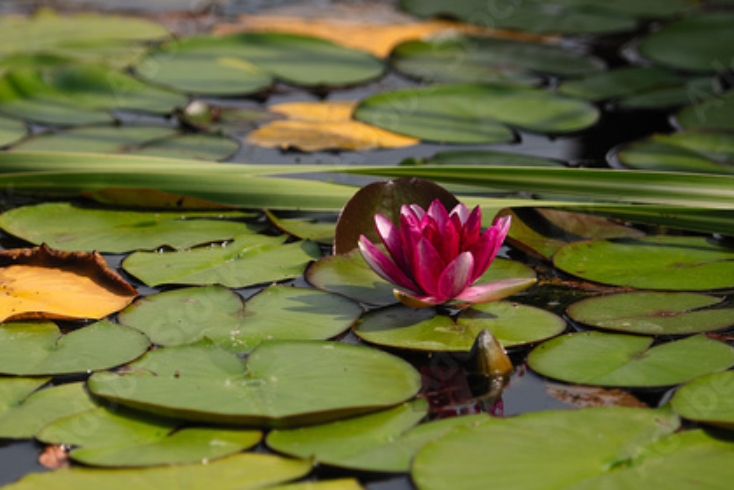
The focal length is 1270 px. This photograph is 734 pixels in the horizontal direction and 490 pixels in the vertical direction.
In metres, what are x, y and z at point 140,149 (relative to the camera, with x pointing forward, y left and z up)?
(2.83, 0.50, 0.21)

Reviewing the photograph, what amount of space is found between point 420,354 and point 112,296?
0.55m

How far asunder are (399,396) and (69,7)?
2571 millimetres

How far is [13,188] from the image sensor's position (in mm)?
2554

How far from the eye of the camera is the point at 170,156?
2738 millimetres

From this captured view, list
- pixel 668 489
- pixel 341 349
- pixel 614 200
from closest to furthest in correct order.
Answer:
pixel 668 489 < pixel 341 349 < pixel 614 200

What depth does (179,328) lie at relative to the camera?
2.03m

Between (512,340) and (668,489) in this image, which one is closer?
(668,489)

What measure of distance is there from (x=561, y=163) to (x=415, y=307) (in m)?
0.79

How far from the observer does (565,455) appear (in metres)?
1.67

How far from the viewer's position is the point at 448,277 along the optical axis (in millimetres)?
2076

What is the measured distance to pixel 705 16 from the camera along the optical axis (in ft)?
12.3

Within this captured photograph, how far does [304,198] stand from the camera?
242cm

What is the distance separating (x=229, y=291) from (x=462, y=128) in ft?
3.23

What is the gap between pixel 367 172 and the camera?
2.47 meters

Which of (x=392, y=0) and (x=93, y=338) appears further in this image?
(x=392, y=0)

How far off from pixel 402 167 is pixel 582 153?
55cm

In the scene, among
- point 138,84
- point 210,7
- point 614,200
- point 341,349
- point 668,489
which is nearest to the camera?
point 668,489

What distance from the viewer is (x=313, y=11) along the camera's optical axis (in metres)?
4.07

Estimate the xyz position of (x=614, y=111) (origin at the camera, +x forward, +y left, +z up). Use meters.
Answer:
(3.19, -0.60, 0.32)

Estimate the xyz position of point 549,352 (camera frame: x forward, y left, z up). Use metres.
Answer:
(2.00, -0.29, -0.17)

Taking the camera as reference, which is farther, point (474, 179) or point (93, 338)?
point (474, 179)

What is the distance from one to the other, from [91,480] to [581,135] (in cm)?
172
